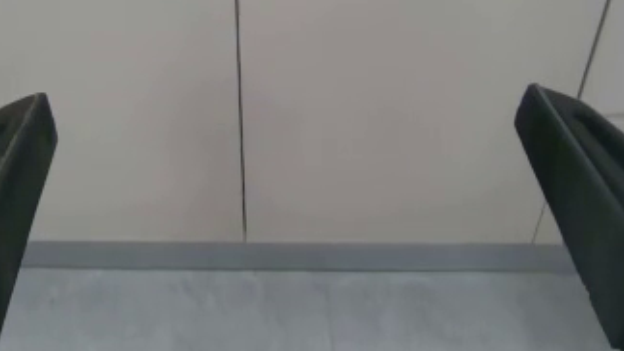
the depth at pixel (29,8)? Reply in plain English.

It's 68.0 centimeters away.

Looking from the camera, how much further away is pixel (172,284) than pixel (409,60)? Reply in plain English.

That's about 25.7 centimeters.

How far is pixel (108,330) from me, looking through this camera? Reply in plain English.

I'd say 94.1 centimeters.

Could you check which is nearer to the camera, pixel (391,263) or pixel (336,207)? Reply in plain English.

Pixel (336,207) is closer to the camera.

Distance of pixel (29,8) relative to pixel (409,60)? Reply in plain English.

The distance is about 44.7 centimeters.

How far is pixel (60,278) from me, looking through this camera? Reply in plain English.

That's 100.3 centimeters.

